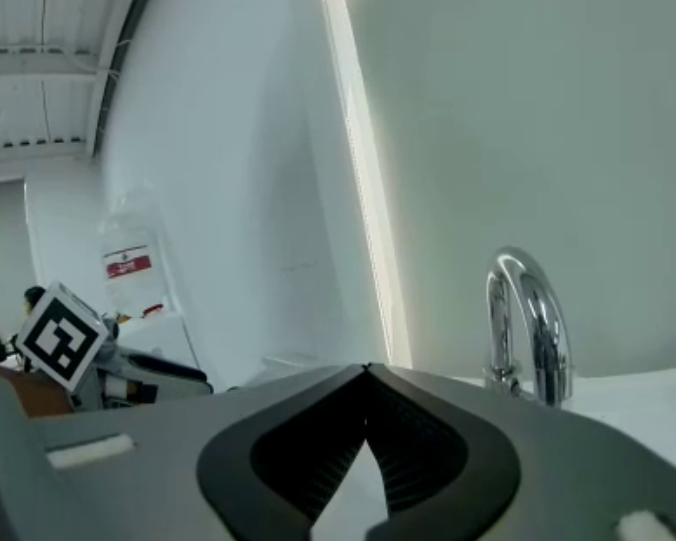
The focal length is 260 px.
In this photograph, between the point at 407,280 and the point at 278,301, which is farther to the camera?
the point at 278,301

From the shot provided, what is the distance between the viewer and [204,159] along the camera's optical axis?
2.199ft

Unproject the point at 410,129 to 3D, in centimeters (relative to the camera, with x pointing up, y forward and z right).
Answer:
(25.9, 42.7, 13.1)

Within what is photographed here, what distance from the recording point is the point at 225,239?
67.1 cm

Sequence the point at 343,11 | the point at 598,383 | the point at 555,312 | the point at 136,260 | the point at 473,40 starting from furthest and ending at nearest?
the point at 136,260 > the point at 343,11 > the point at 473,40 > the point at 598,383 > the point at 555,312

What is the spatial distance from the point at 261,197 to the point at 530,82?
539 millimetres

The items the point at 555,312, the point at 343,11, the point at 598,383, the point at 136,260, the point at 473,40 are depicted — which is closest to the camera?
the point at 555,312

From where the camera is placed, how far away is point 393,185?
0.480 metres

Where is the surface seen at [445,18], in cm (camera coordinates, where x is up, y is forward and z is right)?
(45.0, 32.0, 18.1)

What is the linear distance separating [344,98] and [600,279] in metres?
0.570

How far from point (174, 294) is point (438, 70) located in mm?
1200

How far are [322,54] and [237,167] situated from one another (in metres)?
0.310

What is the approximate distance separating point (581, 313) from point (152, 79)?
1.686 m

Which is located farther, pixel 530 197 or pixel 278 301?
pixel 278 301

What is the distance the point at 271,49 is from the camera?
16.68 inches

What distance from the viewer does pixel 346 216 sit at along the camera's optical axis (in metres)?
0.466

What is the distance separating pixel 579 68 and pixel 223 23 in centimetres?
82.8

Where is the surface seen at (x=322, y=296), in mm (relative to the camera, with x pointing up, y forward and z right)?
(-47, 477, -28)

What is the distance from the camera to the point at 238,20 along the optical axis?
18.59 inches

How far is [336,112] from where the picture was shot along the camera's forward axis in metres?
0.450

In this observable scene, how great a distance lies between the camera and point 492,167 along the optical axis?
35.9 centimetres

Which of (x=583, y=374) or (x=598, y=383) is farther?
(x=583, y=374)

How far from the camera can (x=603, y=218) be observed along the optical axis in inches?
10.63
